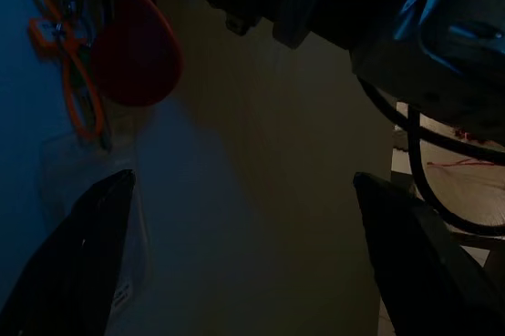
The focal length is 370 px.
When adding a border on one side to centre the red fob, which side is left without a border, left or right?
Right.
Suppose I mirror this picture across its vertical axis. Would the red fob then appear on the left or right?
Right.
